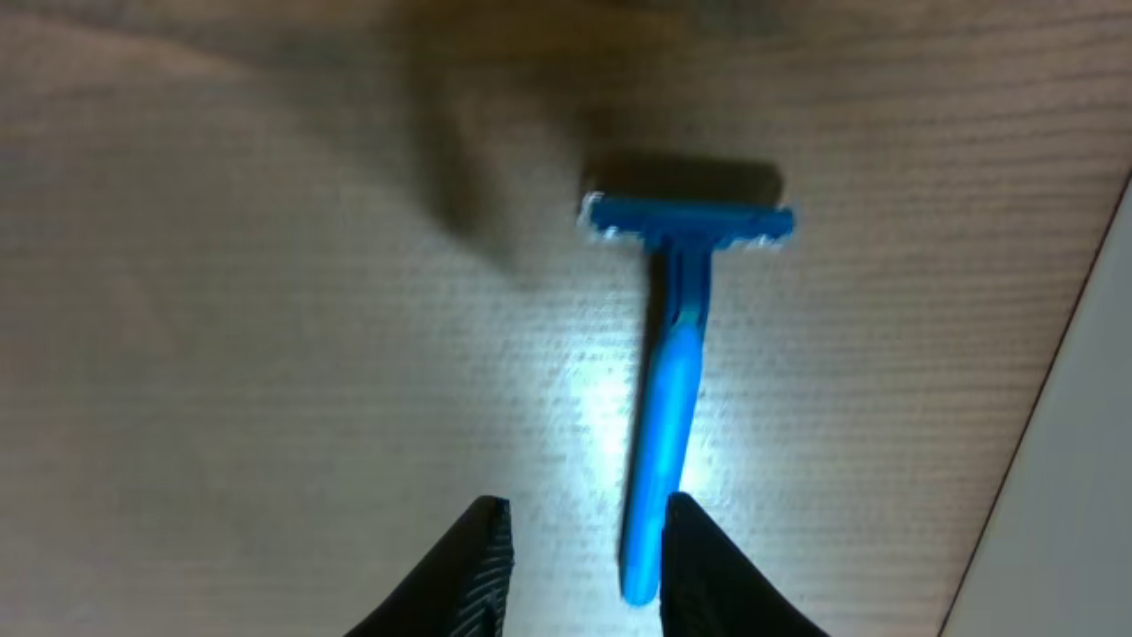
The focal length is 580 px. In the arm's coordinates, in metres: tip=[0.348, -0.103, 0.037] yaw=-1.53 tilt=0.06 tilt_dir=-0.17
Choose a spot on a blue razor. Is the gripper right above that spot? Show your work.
Blue razor: pixel (701, 220)
Spot straight below the gripper: (565, 379)
Offset right in the image ~ 0.027 m
Offset up in the image ~ 0.042 m
Image right, in the arm's axes = (cos(yaw), sin(yaw)) = (cos(-1.53), sin(-1.53)) = (0.041, -0.999)
Image up, in the arm's axes = (-sin(yaw), cos(yaw)) = (0.999, 0.041)
Move = offset right * image right + offset up * image up = 0.027 * (0.041, -0.999) + 0.042 * (0.999, 0.041) = (0.043, -0.025) m
Goal = tip + move = (0.348, -0.103) + (0.043, -0.025) = (0.391, -0.128) m
Length of the move = sqrt(0.043**2 + (-0.025)**2) = 0.050 m
Lined up (within 0.02 m)? 0.050 >= 0.02, so no
